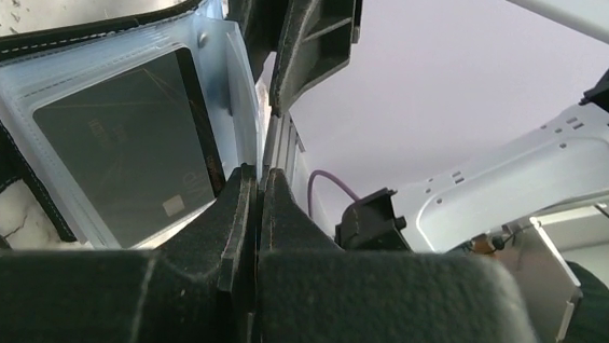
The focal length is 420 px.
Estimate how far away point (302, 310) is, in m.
0.030
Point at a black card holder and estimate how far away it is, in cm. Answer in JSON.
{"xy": [0, 164], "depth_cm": 17.2}
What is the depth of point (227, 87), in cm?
16.7
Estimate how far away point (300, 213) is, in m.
0.098
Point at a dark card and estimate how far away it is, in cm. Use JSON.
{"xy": [132, 135], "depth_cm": 15.8}
